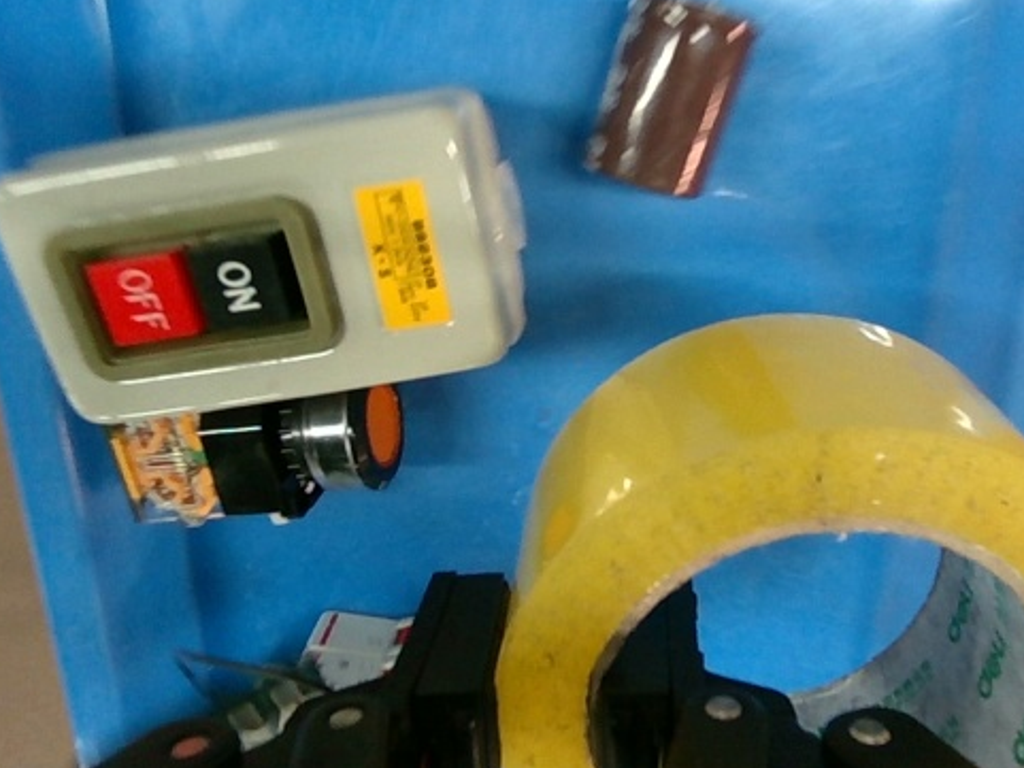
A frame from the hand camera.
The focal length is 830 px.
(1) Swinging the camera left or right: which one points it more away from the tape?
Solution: left
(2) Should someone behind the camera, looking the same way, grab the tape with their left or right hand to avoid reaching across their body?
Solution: right
